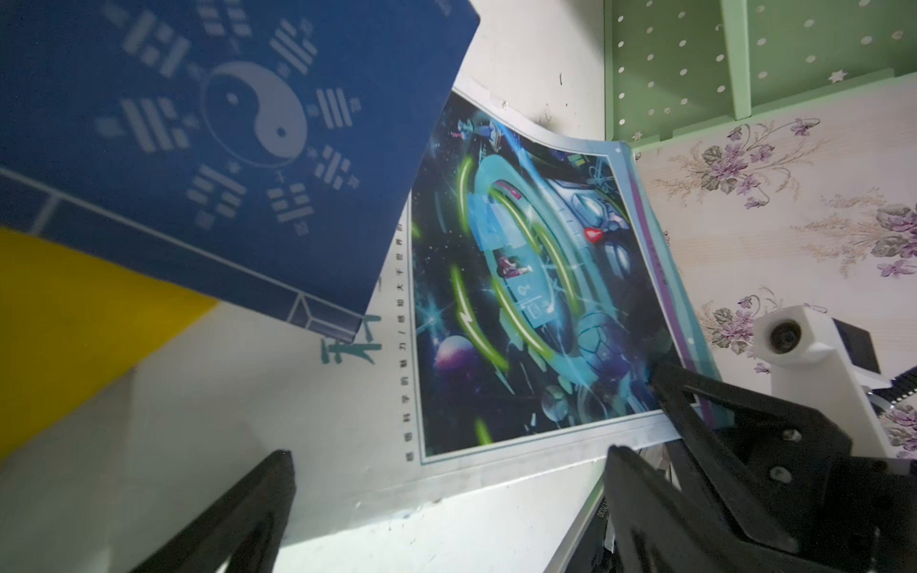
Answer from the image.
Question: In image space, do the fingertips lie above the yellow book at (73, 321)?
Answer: No.

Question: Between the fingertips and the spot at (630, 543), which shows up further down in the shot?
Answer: The spot at (630, 543) is further down in the shot.

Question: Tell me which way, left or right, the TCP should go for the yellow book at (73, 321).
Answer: It's left for the yellow book at (73, 321).

